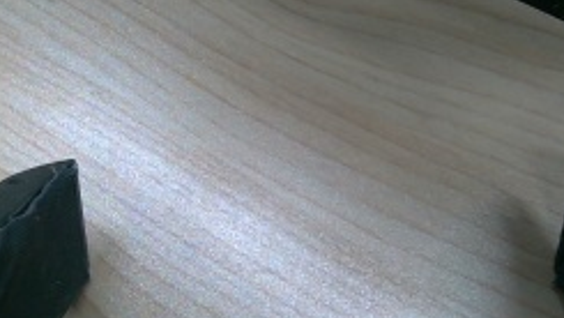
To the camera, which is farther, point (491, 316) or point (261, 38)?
point (261, 38)

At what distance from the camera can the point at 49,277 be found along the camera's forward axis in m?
0.073

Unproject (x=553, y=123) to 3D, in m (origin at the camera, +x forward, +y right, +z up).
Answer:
(0.114, 0.062, 0.008)

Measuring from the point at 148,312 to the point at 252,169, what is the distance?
3.5 centimetres

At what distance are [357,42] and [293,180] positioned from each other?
0.133 feet

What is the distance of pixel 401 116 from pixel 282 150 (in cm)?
2.9

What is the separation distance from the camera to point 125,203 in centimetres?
10.5

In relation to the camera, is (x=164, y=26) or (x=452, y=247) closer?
(x=452, y=247)

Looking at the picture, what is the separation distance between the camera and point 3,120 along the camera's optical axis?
11.3 centimetres

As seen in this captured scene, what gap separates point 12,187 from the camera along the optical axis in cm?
7.3

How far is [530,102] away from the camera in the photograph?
11.6cm

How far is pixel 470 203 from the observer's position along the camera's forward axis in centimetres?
10.5

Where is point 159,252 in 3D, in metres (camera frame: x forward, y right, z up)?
(0.101, -0.024, -0.019)

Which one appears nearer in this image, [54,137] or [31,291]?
[31,291]

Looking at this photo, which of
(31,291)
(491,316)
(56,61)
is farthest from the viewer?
(56,61)

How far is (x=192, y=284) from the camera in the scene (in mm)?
98

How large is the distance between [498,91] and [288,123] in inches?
1.97

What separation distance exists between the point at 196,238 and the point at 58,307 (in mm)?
31

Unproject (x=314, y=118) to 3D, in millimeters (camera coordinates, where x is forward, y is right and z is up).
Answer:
(114, 7, 9)

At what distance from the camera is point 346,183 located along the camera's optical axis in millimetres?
107

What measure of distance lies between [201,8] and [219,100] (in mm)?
29

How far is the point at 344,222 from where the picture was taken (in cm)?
10.4

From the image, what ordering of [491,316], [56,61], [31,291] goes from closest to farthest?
1. [31,291]
2. [491,316]
3. [56,61]
